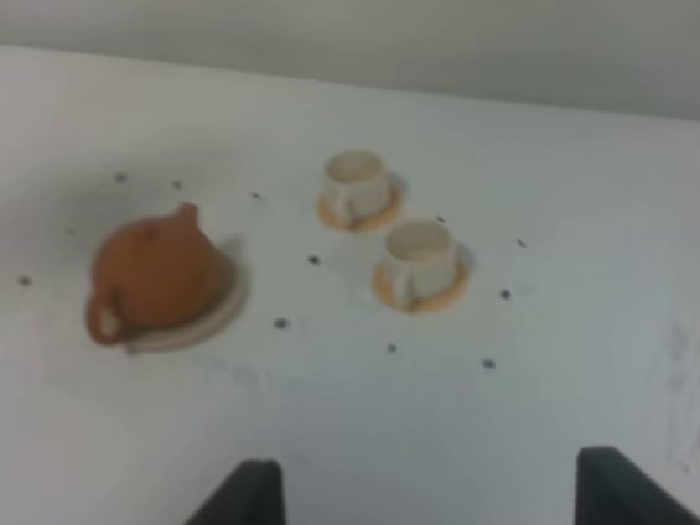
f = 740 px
Input: Please compute the straight-line distance between the teapot at x=155, y=276 and the cups at x=421, y=254. Use millimeters.
Output: Close to 197 millimeters.
Input: Find the distance between the teapot and the camera. Use millimeters.
Output: Depth: 521 millimeters.
Input: How wide is the teapot from the gripper's point of view? Use millimeters.
Output: My estimate is 101 millimeters.
